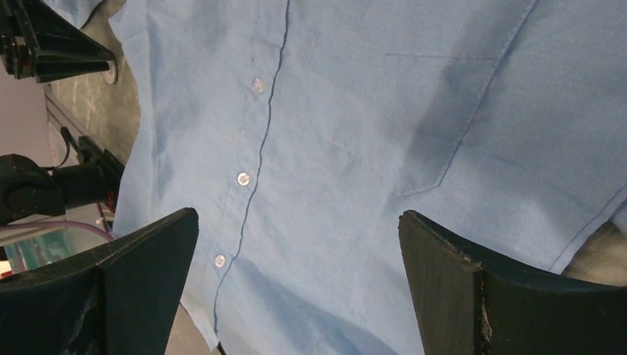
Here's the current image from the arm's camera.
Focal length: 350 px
Can you tell me whether the surface at (309, 274) or the surface at (55, 240) is closer to the camera? The surface at (309, 274)
Camera distance of the surface at (330, 222)? 0.250 meters
How far does the camera sit from the surface at (261, 190)? 0.294 meters
For this image, determine the depth of the surface at (271, 344). 0.267 meters
Which sits in front relative to the camera, the surface at (373, 116) or the surface at (568, 42)? The surface at (568, 42)
